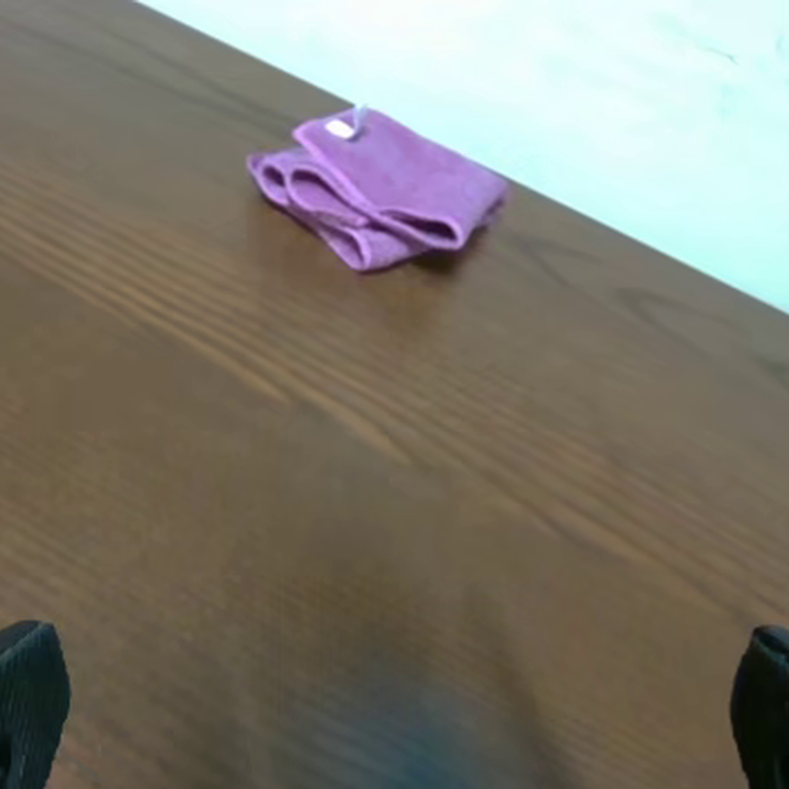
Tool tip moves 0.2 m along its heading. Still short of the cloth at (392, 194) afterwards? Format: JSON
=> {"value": true}
